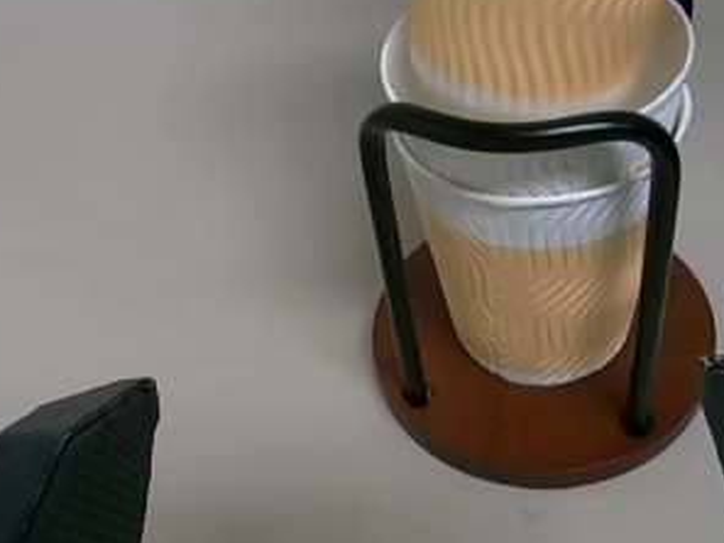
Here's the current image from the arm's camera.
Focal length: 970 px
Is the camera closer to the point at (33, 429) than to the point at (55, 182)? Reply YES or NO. YES
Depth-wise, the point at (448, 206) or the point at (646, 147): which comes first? The point at (646, 147)
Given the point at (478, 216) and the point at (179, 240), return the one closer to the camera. The point at (478, 216)
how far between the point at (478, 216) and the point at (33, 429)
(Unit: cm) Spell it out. Sixteen centimetres
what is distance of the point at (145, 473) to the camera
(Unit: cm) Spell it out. Ten centimetres
